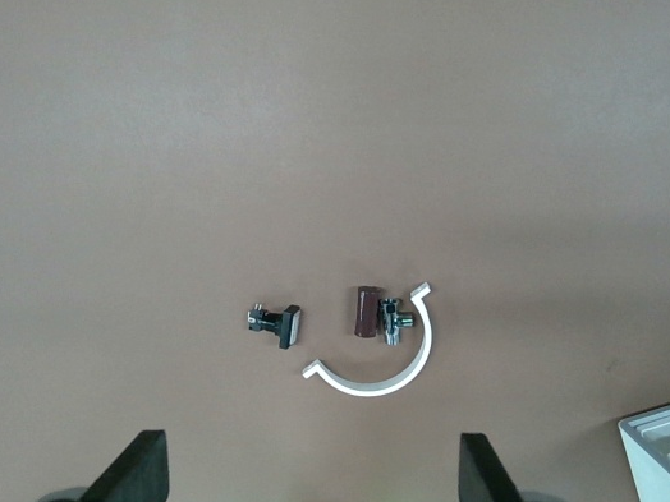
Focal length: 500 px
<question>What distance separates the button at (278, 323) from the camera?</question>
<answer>Roughly 62.9 cm</answer>
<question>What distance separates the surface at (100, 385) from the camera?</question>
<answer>Roughly 68.0 cm</answer>
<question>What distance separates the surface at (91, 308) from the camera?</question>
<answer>Roughly 66.0 cm</answer>
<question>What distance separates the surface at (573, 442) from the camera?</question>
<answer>Roughly 65.8 cm</answer>
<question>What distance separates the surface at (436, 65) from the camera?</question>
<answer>Roughly 58.2 cm</answer>
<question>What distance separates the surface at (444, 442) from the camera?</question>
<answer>Roughly 66.8 cm</answer>
